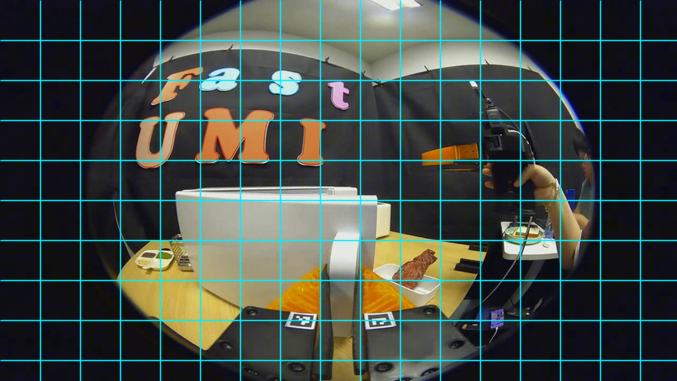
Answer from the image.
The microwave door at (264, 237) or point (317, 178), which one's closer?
The microwave door at (264, 237).
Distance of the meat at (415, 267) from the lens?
11.3 inches.
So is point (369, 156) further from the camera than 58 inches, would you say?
No.
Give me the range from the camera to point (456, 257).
16.2 inches.
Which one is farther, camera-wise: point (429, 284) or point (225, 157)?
Point (225, 157).
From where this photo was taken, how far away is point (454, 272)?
12.8 inches.
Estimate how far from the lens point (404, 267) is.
11.8 inches.
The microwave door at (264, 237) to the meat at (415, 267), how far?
11.8 inches.
